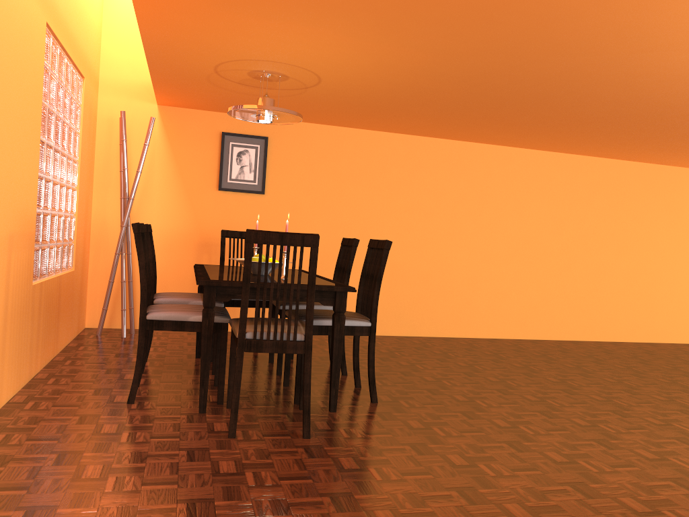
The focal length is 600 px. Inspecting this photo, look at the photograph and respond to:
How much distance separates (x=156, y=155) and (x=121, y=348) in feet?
5.05

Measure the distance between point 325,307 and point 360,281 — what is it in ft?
1.18

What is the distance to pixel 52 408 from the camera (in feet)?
8.16

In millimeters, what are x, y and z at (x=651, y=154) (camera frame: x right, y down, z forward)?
(2677, -906, 5200)

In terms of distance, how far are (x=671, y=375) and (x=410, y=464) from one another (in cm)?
289

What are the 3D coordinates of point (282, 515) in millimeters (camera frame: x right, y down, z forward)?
(-173, 722, 1673)

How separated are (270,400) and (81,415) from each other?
829 millimetres

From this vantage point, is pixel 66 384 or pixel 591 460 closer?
pixel 591 460

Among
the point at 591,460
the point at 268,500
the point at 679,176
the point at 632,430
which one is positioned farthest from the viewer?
the point at 679,176

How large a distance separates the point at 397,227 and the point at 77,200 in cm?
250

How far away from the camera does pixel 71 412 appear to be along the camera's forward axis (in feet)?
8.04

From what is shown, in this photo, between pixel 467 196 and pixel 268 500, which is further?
pixel 467 196

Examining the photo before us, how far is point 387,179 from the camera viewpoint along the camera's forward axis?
16.5 ft

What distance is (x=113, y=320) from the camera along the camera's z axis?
4.52 metres

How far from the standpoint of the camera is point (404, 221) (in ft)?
16.7

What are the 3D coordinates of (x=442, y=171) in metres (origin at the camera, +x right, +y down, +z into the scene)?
(0.84, -0.75, 5.15)

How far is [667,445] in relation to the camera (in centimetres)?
255

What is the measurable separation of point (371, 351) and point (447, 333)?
8.04 feet

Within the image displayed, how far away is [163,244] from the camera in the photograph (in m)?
4.59

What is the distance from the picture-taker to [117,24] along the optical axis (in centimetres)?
443

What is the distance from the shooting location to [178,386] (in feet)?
9.76

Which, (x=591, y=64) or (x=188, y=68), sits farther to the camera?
(x=188, y=68)

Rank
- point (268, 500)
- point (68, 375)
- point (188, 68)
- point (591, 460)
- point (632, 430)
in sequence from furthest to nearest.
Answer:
point (188, 68) > point (68, 375) > point (632, 430) > point (591, 460) > point (268, 500)
